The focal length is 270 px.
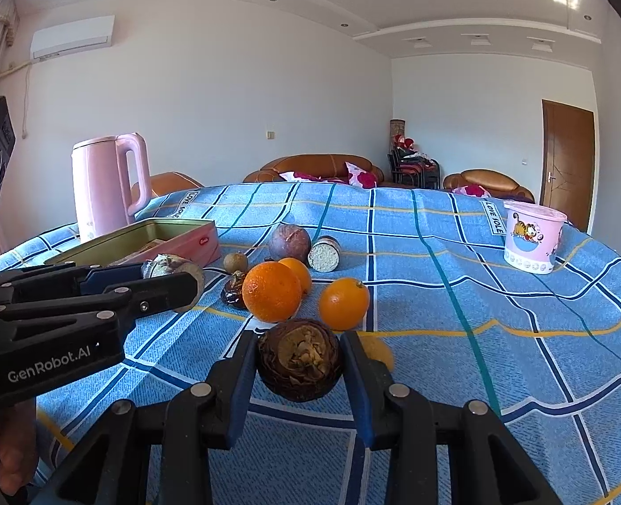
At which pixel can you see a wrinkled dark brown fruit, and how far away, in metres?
[234, 287], 0.220 metres

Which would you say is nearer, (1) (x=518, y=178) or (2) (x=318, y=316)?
(2) (x=318, y=316)

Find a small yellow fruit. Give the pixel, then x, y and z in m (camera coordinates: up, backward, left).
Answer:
(380, 351), at (-0.056, -0.144, -0.040)

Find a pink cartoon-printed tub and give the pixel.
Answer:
[531,237]

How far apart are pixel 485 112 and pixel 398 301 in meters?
4.362

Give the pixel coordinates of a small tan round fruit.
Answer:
(234, 261)

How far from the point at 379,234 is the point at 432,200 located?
14.4cm

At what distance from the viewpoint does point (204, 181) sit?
2.413 m

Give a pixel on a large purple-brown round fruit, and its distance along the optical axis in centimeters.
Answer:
[290, 244], 28.3 centimeters

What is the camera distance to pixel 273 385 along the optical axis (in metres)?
0.096

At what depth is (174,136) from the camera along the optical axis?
6.854 feet

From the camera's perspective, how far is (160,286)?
121 millimetres

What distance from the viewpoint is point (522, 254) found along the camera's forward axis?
286 millimetres

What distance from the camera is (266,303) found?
0.621 feet

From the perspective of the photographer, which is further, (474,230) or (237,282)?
(474,230)

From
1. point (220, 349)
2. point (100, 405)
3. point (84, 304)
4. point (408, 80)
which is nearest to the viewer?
point (84, 304)

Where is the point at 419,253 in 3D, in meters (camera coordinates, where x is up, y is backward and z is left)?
(0.000, -0.327, -0.139)

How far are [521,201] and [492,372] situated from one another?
3.551 metres

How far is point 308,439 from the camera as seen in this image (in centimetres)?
10.9

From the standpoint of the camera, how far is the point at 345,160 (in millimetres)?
3278

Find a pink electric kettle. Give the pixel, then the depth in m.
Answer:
(109,183), 0.419 m

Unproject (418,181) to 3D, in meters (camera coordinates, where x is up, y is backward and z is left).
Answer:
(1.032, -3.619, -1.549)

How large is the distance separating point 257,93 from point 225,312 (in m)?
2.944
